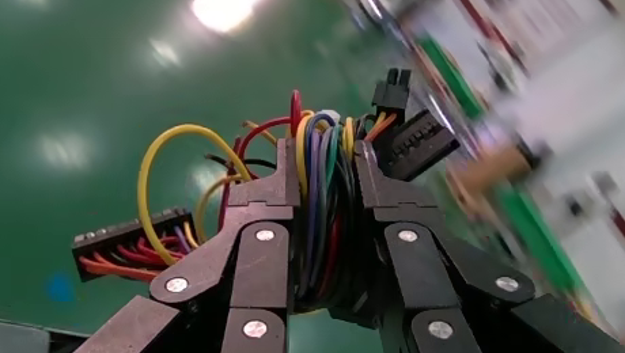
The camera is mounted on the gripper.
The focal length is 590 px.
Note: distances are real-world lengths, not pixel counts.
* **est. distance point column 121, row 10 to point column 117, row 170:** 1.00 meters
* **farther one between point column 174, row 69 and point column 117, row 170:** point column 174, row 69
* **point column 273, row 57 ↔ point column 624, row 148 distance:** 4.14 meters
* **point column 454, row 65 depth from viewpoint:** 6.88 meters
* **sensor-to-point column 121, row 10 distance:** 2.75 meters
